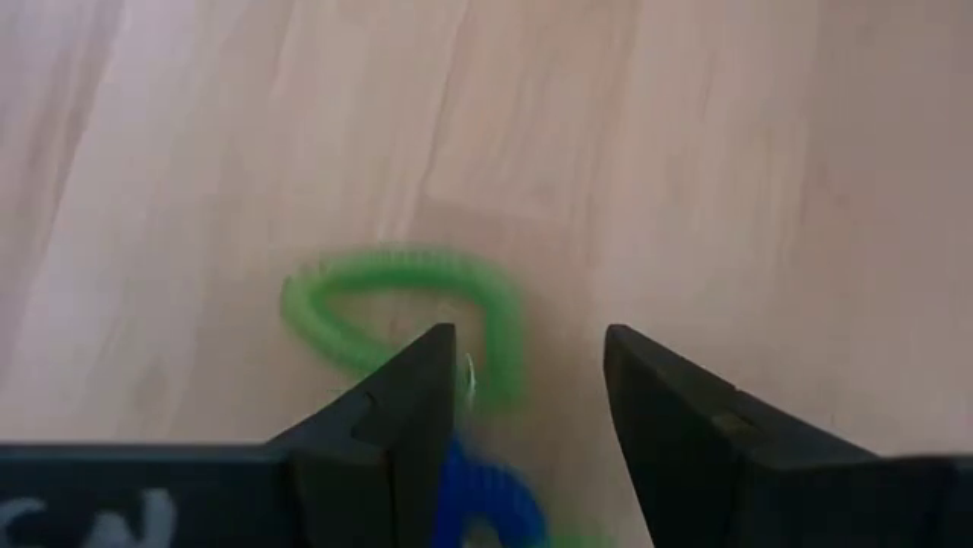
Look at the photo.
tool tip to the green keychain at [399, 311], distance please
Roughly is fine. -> It's 4 cm.
